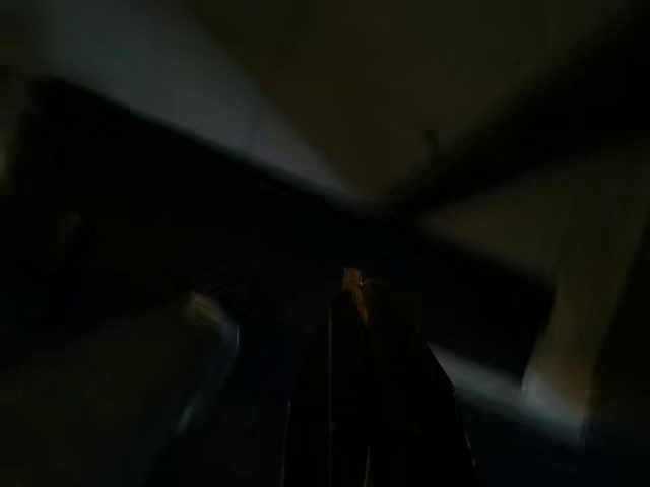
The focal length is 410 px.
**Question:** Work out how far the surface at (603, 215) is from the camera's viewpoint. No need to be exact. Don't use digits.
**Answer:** seven hundred fifty-seven millimetres

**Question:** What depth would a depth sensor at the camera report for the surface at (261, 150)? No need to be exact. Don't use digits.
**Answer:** six hundred eighty-four millimetres

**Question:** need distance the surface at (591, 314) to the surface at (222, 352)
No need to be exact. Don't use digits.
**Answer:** six hundred eighty-nine millimetres

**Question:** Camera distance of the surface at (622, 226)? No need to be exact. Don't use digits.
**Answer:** seven hundred fifty-eight millimetres

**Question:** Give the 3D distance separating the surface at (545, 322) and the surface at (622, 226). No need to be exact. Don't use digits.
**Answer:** two hundred forty-seven millimetres

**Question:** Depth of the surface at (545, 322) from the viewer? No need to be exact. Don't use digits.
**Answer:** six hundred ninety-eight millimetres

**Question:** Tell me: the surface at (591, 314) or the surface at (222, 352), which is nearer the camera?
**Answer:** the surface at (222, 352)

